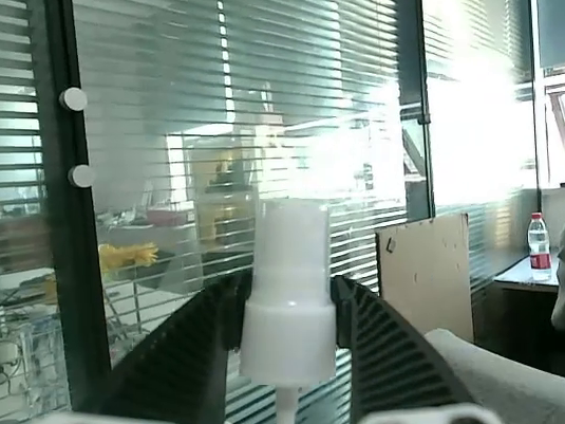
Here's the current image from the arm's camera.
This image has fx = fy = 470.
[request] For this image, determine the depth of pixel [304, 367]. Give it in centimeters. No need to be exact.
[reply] 12 cm or so.
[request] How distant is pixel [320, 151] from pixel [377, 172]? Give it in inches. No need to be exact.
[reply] Somewhere around 8 in.
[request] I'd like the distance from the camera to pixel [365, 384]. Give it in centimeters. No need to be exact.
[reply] Roughly 9 cm from the viewpoint.
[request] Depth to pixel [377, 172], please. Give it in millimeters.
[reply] I'd say 1074 mm.
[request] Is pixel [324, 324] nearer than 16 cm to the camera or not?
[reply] Yes.
